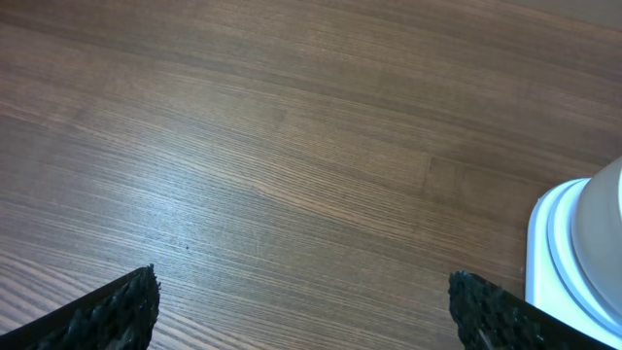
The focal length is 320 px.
Would a 0.2 meters advance of the TCP along its approach vector fall short of the white scale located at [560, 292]? Write 1 for yes and 0 for no. Answer: 0
does the gripper need to shift left to line up with the white scale
Write 1 for yes and 0 for no. Answer: 0
by how far is the white scale above or below the gripper axis in the wrist cam image
I need it in m. No need to be exact. Answer: down by 0.13 meters
